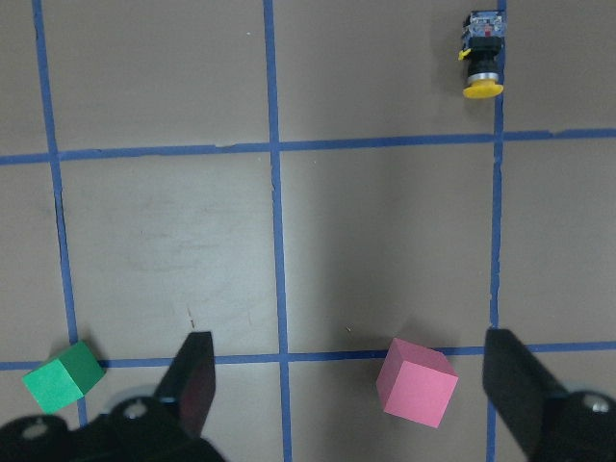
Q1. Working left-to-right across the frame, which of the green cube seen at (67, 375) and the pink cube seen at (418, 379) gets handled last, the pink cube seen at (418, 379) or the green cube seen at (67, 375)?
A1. the pink cube

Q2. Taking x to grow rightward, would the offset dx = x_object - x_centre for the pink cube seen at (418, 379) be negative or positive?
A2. positive

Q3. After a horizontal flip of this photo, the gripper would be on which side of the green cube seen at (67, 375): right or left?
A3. left

